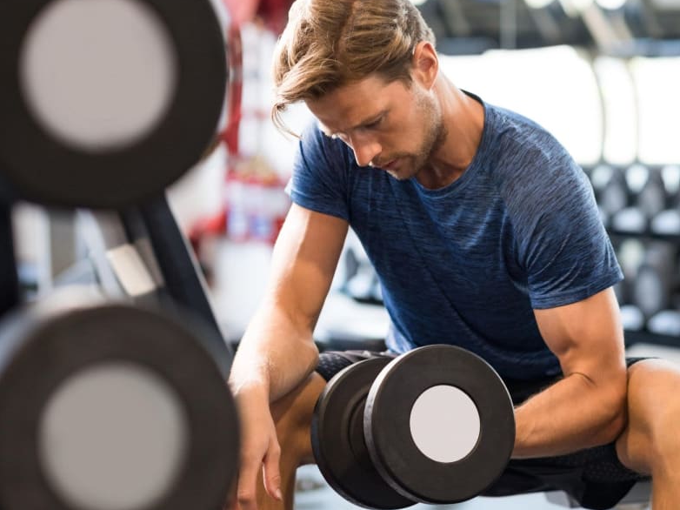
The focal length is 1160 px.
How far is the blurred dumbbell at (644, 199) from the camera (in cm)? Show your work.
Endpoints: (653, 166), (632, 235)
Real span ≈ 31.7 cm
Span in pixels = √((653 - 632)² + (235 - 166)²) = 72 px
Distance from the camera = focal length · real span / span in pixels = 1160 · 31.7 / 72 = 510.7 cm
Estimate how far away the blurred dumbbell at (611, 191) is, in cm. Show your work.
Endpoints: (593, 167), (610, 224)
Real span ≈ 27.0 cm
Span in pixels = √((610 - 593)² + (224 - 167)²) = 59 px
Distance from the camera = focal length · real span / span in pixels = 1160 · 27.0 / 59 = 530.8 cm
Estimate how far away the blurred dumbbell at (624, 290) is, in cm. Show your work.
Endpoints: (630, 238), (629, 332)
Real span ≈ 40.5 cm
Span in pixels = √((630 - 629)² + (332 - 238)²) = 94 px
Distance from the camera = focal length · real span / span in pixels = 1160 · 40.5 / 94 = 499.8 cm
